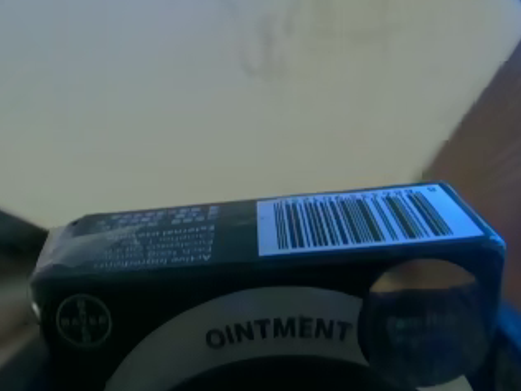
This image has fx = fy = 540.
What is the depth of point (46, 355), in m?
0.074
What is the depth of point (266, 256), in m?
0.072
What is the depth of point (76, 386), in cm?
7.0
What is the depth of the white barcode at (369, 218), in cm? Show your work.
Physical size ≈ 3.0 cm
Endpoints: (257, 228), (461, 210)
Size in the image = √((461 - 257)² + (228 - 210)²) = 205 px
Depth = focal length · physical size / size in the image = 540 · 3.0 / 205 = 7.9 cm
